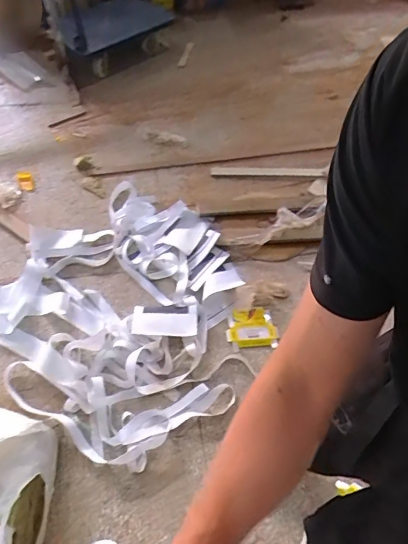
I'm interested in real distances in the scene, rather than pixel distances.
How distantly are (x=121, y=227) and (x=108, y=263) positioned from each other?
0.18 m

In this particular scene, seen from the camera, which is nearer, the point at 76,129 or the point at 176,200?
the point at 176,200

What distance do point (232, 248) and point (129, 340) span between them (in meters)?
0.61

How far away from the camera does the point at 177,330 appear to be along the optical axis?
5.233 ft

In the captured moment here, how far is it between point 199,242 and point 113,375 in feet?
2.28

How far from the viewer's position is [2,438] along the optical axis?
44.50 inches

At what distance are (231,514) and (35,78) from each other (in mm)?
2524

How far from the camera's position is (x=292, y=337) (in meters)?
0.41

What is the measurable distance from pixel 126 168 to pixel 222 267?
740mm

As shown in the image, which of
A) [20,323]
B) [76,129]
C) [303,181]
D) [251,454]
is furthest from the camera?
[76,129]

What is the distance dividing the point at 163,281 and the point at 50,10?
1777 mm

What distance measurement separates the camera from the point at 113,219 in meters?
1.89

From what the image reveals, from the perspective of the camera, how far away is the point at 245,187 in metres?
2.03

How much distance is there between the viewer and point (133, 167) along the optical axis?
210.9cm

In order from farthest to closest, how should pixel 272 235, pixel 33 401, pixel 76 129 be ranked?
pixel 76 129
pixel 272 235
pixel 33 401

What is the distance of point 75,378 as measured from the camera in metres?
1.46

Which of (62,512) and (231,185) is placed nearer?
(62,512)

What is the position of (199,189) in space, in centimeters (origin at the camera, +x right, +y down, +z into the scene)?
(-1.9, -39.9, 204.6)

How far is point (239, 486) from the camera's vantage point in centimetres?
42.7

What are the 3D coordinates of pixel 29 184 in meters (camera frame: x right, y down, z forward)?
(-0.818, -0.408, 1.976)

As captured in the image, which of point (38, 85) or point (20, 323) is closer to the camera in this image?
point (20, 323)

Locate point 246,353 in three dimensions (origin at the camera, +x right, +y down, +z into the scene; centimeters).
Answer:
(15.9, 31.0, 159.7)

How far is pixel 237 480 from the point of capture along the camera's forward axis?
1.405 ft
